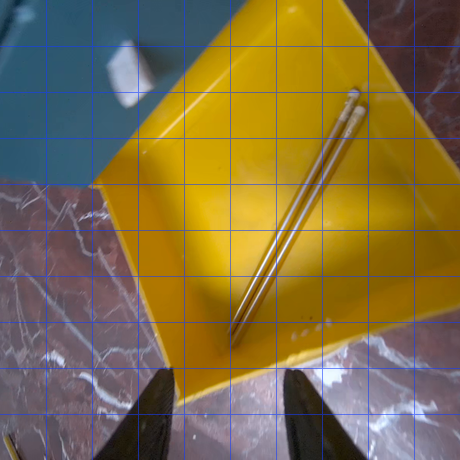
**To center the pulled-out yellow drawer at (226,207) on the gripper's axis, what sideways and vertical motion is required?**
Left: 3 mm, then up: 7 mm.

